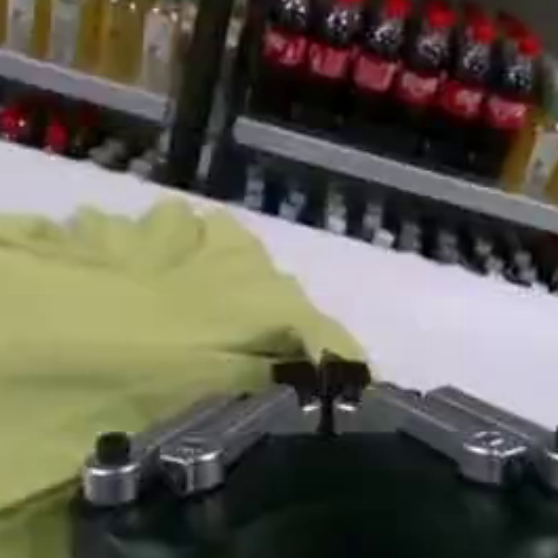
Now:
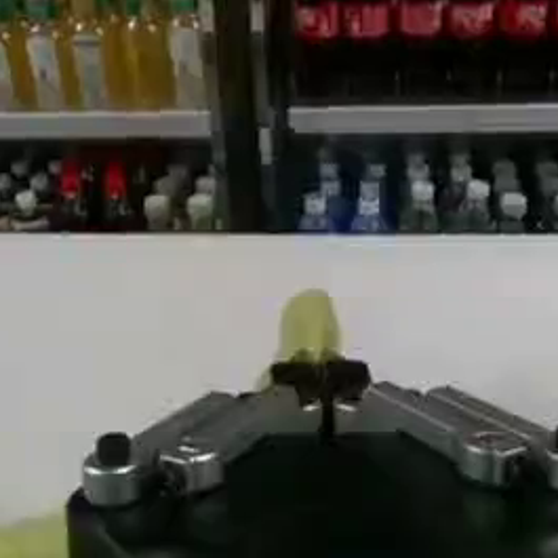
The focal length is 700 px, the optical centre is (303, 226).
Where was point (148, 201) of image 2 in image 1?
hidden
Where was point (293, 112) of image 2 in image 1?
[241, 122]
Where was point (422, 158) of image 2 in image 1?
[341, 198]
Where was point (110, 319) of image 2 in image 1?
[58, 223]
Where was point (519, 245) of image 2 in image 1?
[414, 266]
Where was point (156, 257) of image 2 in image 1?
[106, 189]
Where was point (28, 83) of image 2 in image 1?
out of view
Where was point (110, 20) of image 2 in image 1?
out of view
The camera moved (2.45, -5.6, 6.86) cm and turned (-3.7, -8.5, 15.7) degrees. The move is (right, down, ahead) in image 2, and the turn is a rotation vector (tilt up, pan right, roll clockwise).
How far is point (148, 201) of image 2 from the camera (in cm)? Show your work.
In image 1: hidden, so can't triangulate
Depth by eye ≈ 111.0 cm
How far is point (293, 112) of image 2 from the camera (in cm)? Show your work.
In image 1: (241, 122)
Lens distortion: small
With the camera's turn undone = (241, 122) rotated by (3.7, 8.5, -15.7) degrees = (311, 83)
Disparity in y = 83 - 112 = -29 px
Pixels from centre = 83 - 226 = -143 px
Depth = (focal length · move down - pixels from centre · move ahead) / disparity = (700 · (-5.6) - (-143) · 6.86) / (-29) = (-3920 - (-980.98)) / (-29) = -2939.02 / (-29) = 101.3 cm
